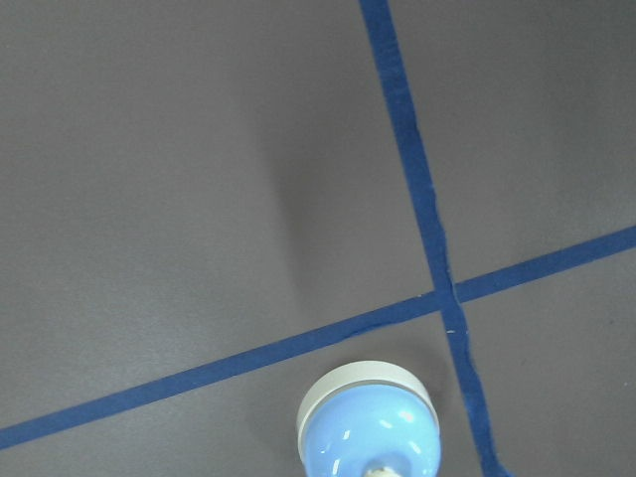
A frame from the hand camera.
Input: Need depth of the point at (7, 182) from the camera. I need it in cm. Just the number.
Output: 18.0
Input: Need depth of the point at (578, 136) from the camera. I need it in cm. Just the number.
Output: 19.1
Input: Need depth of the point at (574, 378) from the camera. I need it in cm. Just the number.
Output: 22.5
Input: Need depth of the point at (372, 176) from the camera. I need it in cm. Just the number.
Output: 18.9
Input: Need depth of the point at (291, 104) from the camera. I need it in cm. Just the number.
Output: 17.9
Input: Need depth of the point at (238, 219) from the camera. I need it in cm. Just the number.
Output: 19.0
